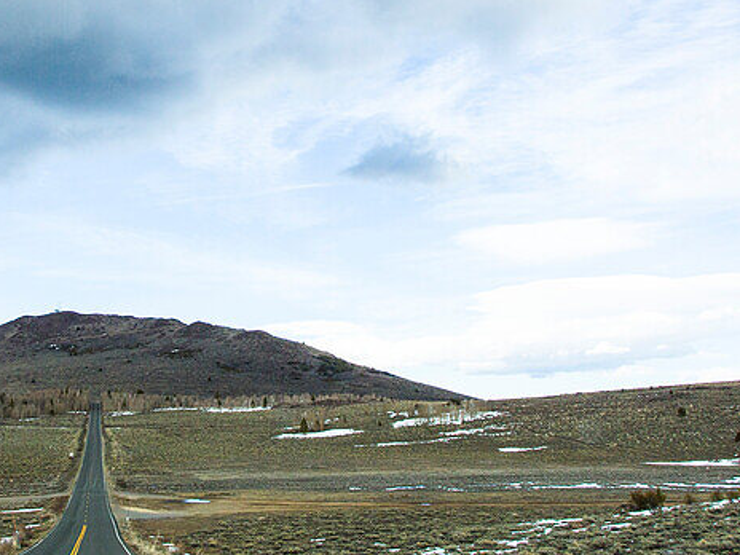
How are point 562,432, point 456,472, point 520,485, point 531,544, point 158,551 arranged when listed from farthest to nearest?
point 562,432 > point 456,472 > point 520,485 > point 158,551 > point 531,544

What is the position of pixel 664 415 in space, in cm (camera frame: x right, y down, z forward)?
(2445, 1164, 8364)

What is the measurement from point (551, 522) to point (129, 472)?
55.3 metres

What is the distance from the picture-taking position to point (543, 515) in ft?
115

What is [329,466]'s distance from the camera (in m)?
76.9

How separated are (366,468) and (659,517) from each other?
46.0 m

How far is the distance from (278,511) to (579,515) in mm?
17338

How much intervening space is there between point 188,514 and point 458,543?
2509 cm

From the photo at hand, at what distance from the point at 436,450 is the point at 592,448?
13785 millimetres

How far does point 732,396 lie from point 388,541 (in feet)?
226

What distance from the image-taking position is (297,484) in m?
64.9

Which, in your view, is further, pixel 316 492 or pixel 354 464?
pixel 354 464

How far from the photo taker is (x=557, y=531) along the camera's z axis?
28.0 metres

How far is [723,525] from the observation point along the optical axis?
25508 millimetres

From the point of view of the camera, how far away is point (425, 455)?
79966 millimetres

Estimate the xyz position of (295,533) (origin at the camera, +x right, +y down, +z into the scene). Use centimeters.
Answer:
(-304, 947, 3325)

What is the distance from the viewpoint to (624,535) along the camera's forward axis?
25.6 m

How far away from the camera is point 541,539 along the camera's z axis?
85.5ft

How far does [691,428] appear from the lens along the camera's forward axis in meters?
77.0

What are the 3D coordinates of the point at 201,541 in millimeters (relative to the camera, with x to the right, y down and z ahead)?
(-6693, 10142, 33688)

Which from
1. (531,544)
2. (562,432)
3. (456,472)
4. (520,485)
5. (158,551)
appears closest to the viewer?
(531,544)
